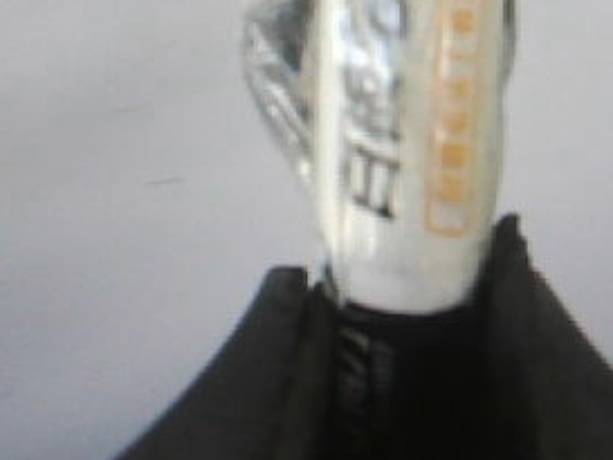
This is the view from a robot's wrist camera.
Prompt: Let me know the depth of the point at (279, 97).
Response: 108 mm

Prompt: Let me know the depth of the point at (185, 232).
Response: 277 mm

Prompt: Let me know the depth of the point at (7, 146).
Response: 244 mm

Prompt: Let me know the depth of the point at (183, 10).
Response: 228 mm

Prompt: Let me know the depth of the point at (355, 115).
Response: 97 mm

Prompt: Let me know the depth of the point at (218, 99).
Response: 248 mm

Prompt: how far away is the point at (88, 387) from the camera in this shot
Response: 312 mm

